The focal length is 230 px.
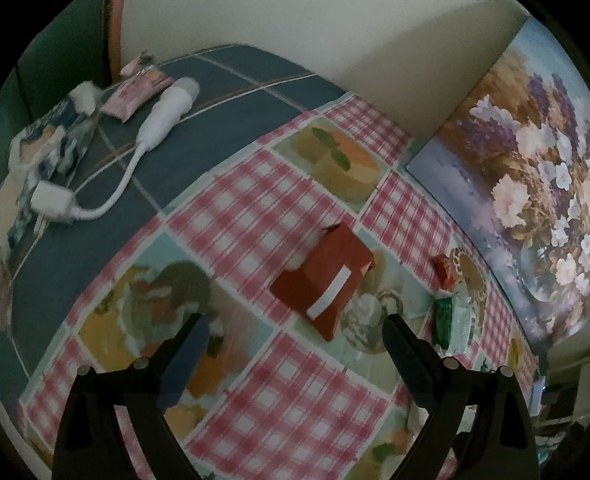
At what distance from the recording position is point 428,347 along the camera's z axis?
7.5cm

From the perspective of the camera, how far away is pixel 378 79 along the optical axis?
0.942 feet

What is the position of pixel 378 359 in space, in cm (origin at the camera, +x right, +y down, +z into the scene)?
(7.2, 9.0, 16.9)

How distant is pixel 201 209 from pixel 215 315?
8.6cm

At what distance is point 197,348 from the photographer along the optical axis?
90mm

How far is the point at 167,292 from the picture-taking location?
0.143 m

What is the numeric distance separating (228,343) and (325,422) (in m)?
0.097

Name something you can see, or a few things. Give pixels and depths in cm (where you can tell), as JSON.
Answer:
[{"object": "patterned bag", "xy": [48, 137]}, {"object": "pink packet", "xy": [135, 91], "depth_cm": 16.4}, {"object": "red snack packet", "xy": [325, 279], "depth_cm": 15.3}]

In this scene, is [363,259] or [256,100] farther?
[256,100]

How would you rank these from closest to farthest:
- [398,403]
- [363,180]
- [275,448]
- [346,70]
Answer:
[275,448]
[398,403]
[363,180]
[346,70]

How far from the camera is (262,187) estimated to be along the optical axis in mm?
197

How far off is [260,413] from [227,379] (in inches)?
1.38

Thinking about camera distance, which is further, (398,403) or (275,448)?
(398,403)

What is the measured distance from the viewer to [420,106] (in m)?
0.280

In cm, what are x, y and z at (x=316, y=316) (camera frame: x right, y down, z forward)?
(1.6, 4.4, 15.5)

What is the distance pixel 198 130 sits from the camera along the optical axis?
20.1 centimetres

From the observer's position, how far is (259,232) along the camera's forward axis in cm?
18.0

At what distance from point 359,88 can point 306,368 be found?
0.430 metres
